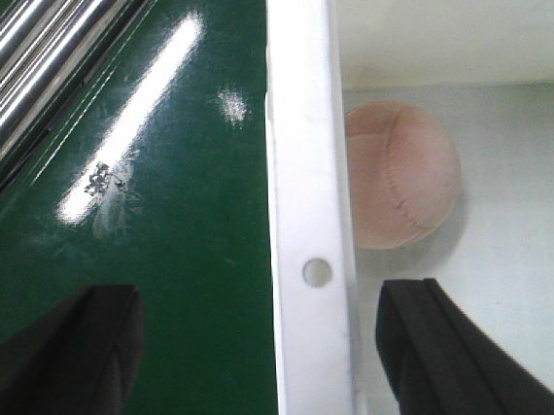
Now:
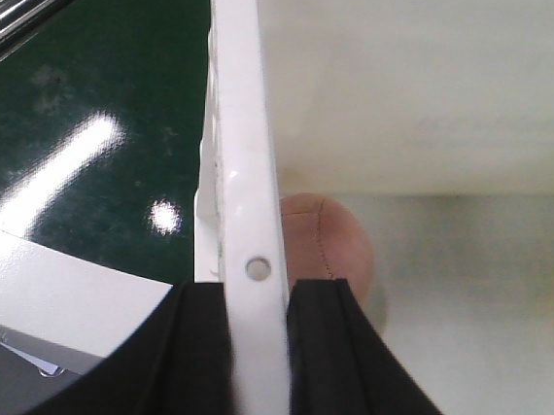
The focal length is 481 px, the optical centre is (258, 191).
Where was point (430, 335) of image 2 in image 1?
[524, 257]
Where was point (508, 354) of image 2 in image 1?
out of view
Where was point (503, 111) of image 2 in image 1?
out of view
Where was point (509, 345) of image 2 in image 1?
out of view
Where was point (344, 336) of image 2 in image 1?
on the gripper
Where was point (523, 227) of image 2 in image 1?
out of view
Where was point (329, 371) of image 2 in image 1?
on the gripper
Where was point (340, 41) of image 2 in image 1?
out of view
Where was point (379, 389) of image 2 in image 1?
on the gripper
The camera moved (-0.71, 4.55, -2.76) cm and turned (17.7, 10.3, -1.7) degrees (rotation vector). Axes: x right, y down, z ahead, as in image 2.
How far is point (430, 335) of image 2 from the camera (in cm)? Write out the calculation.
In image 1: (524, 257)
Lens distortion: small
With the camera's turn undone = (524, 257) rotated by (-17.7, -10.3, 1.7) degrees = (435, 415)
Disparity in y = 415 - 335 = 80 px
Pixels from centre = 415 - 191 = 224 px
Depth = (focal length × move down - pixels from centre × move ahead) / disparity = (481 × 4.55 - 224 × (-2.76)) / 80 = (2188.55 - (-618.24)) / 80 = 2806.79 / 80 = 35.1 cm
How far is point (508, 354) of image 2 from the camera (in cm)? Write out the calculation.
In image 1: out of view, so can't triangulate
Estimated depth ≈ 35.5 cm
